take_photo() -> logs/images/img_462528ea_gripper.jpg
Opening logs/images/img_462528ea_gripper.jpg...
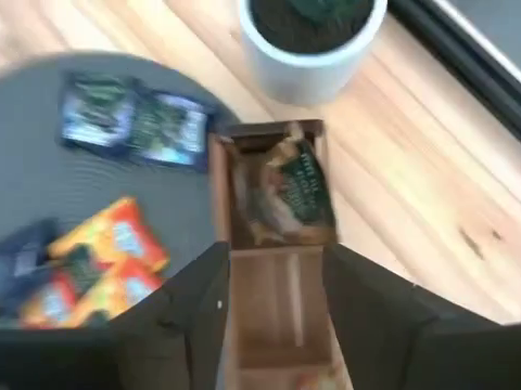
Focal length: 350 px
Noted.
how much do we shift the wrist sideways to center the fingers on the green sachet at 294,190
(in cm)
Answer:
right 1.8
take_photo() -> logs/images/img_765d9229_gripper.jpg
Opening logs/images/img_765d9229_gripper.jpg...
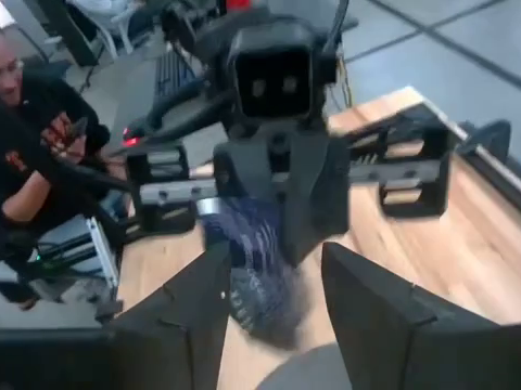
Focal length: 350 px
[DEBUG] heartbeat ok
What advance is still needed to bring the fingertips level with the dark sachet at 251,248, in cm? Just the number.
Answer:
2.4
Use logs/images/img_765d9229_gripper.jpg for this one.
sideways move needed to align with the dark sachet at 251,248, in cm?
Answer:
left 0.8
